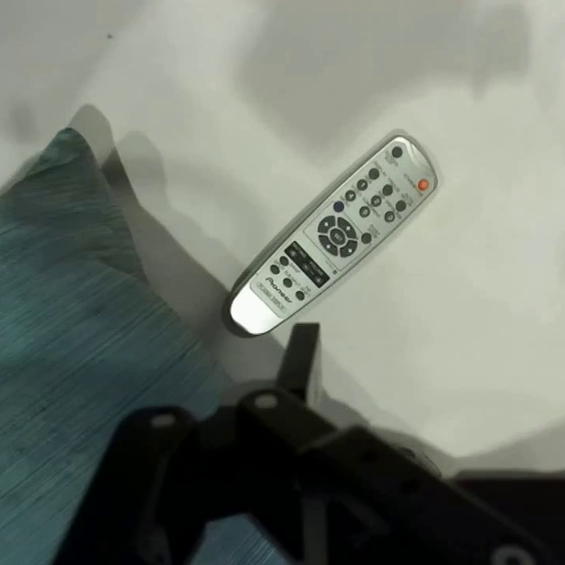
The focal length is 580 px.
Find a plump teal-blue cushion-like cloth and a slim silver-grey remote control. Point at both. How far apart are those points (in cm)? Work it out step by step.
Plump teal-blue cushion-like cloth: at (27, 342), depth: about 26.6 cm
Slim silver-grey remote control: at (344, 226), depth: about 37.4 cm
Offset in the image plane: about 15.7 cm
Depth offset = 37.4 - 26.6 = 10.8 cm
Straight-line distance = sqrt(offset in the image plane^2 + depth offset^2) = sqrt(15.7^2 + 10.8^2) = 19.1 cm
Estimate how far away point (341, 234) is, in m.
0.374
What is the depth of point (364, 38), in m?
0.359
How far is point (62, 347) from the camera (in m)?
0.272
